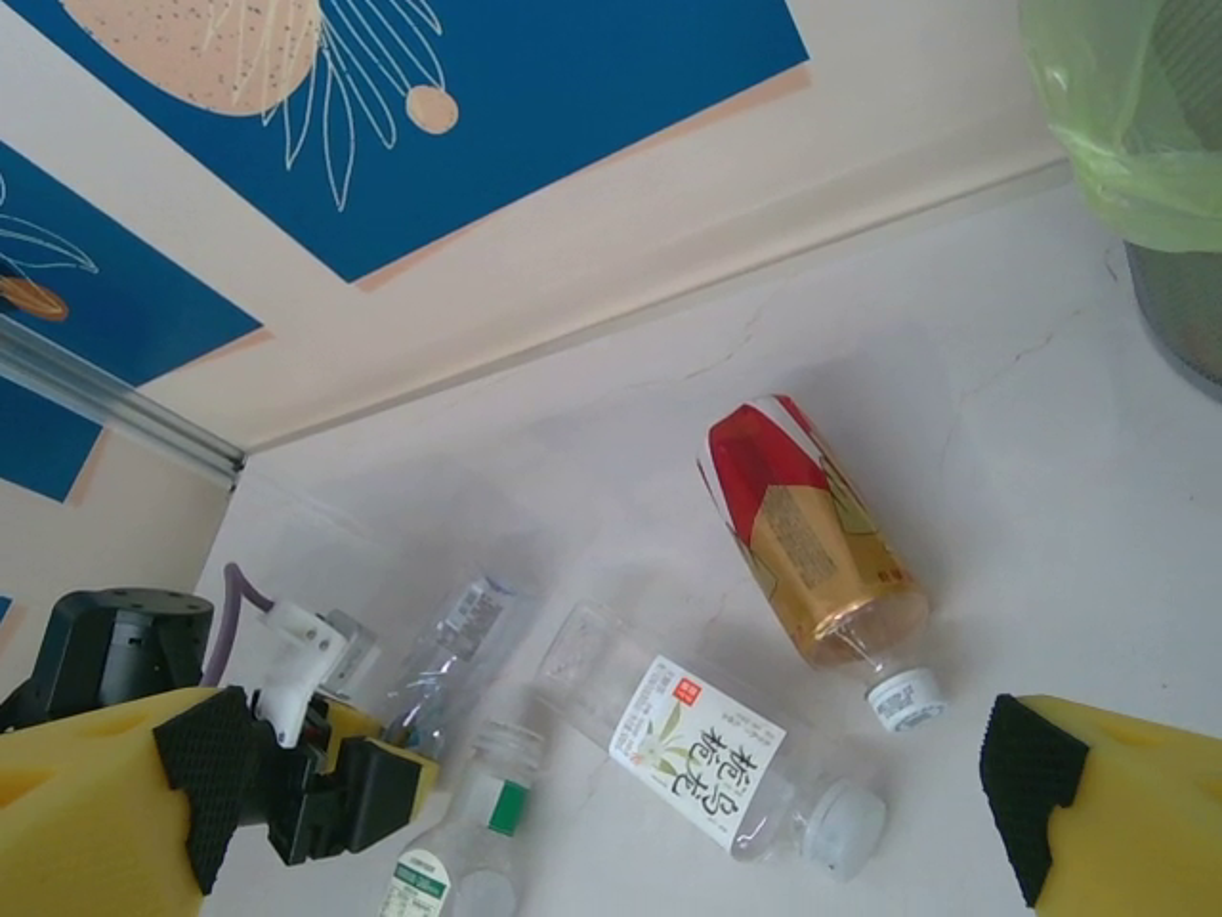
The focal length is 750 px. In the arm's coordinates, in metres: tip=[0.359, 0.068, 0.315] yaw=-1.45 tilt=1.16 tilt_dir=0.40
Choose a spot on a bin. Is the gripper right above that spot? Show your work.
Bin: at (1184, 316)
Spot straight below the gripper: (1011, 906)
Error right in the picture ≈ 0.137 m
Error up in the picture ≈ 0.209 m
Picture right, in the arm's axes = (cos(yaw), sin(yaw)) = (cos(-1.45), sin(-1.45)) = (0.121, -0.993)
Picture up, in the arm's axes = (-sin(yaw), cos(yaw)) = (0.993, 0.121)
Move = error right × picture right + error up × picture up = 0.137 × (0.121, -0.993) + 0.209 × (0.993, 0.121) = (0.224, -0.111) m
New position = tip + move = (0.359, 0.068) + (0.224, -0.111) = (0.583, -0.043) m
Distance to move = √(0.224² + (-0.111)²) = 0.250 m
Lined up (within 0.02 m)? 0.250 ≥ 0.02, so no
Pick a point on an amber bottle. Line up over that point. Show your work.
Amber bottle: at (812, 545)
Spot straight below the gripper: (1011, 906)
Error right in the picture ≈ -0.039 m
Error up in the picture ≈ 0.147 m
Picture right, in the arm's axes = (cos(yaw), sin(yaw)) = (cos(-1.45), sin(-1.45)) = (0.121, -0.993)
Picture up, in the arm's axes = (-sin(yaw), cos(yaw)) = (0.993, 0.121)
Move = error right × picture right + error up × picture up = -0.039 × (0.121, -0.993) + 0.147 × (0.993, 0.121) = (0.141, 0.057) m
New position = tip + move = (0.359, 0.068) + (0.141, 0.057) = (0.500, 0.125) m
Distance to move = √(0.141² + 0.057²) = 0.152 m
Lined up to begin with (within 0.02 m)? 0.152 ≥ 0.02, so no
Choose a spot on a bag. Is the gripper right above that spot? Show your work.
Bag: at (1127, 96)
Spot straight below the gripper: (1011, 906)
Error right in the picture ≈ 0.116 m
Error up in the picture ≈ 0.189 m
Picture right, in the arm's axes = (cos(yaw), sin(yaw)) = (cos(-1.45), sin(-1.45)) = (0.121, -0.993)
Picture up, in the arm's axes = (-sin(yaw), cos(yaw)) = (0.993, 0.121)
Move = error right × picture right + error up × picture up = 0.116 × (0.121, -0.993) + 0.189 × (0.993, 0.121) = (0.202, -0.092) m
New position = tip + move = (0.359, 0.068) + (0.202, -0.092) = (0.561, -0.024) m
Distance to move = √(0.202² + (-0.092)²) = 0.222 m
Lined up (within 0.02 m)? 0.222 ≥ 0.02, so no
